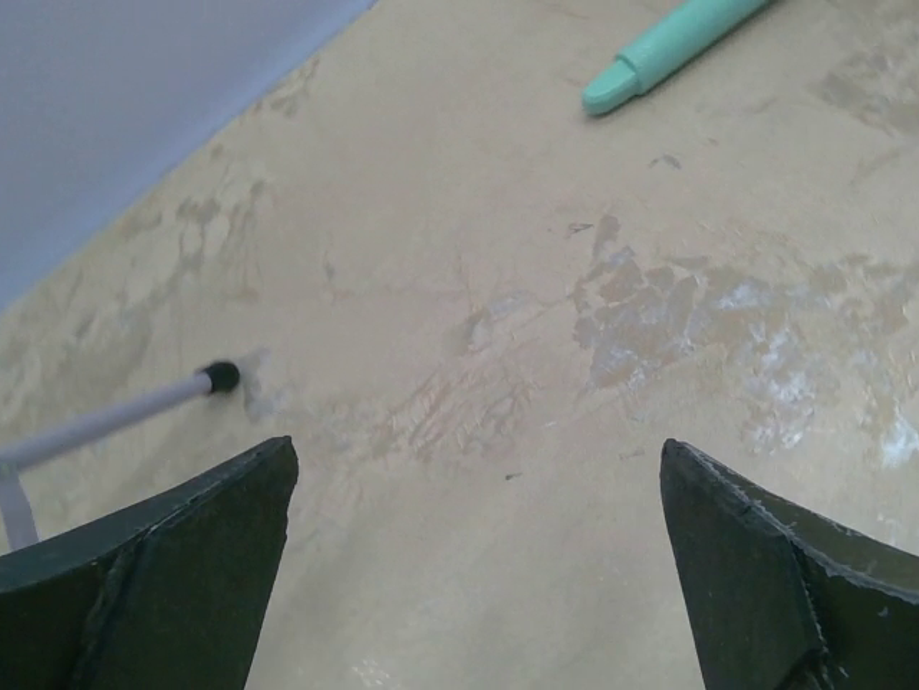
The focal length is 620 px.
**how much left or right till im lined up with the teal pen
No need to be exact.**
90 millimeters right

**Forward gap along the gripper's axis between gripper tips and the teal pen? No need to be exact.**
318 millimeters

